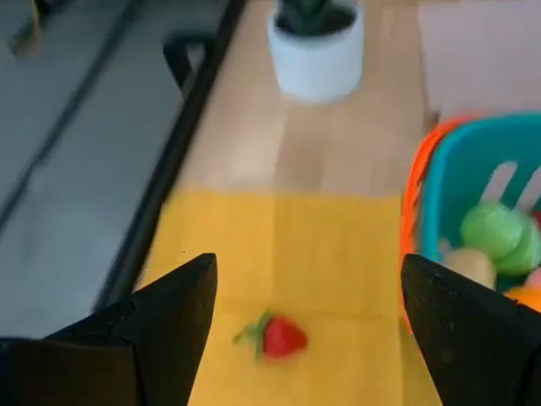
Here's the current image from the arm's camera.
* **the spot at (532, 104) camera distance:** 0.356 meters
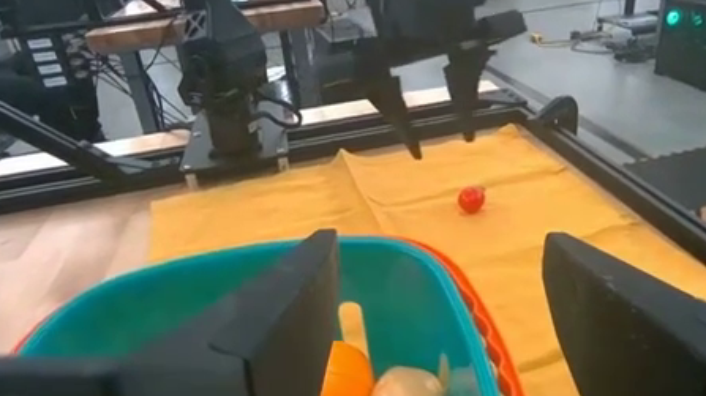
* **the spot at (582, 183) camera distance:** 0.508 meters
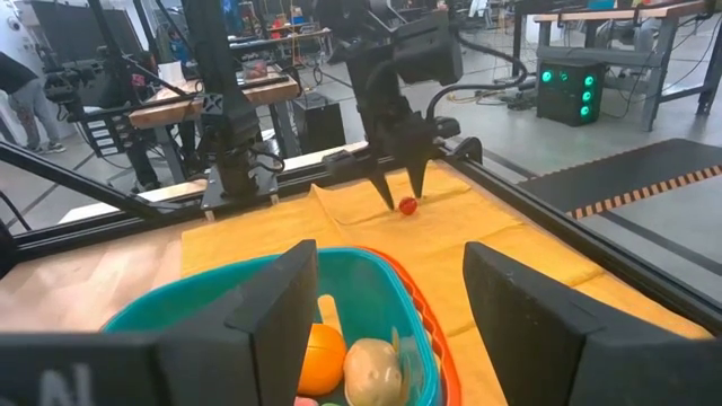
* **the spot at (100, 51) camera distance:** 1.686 meters
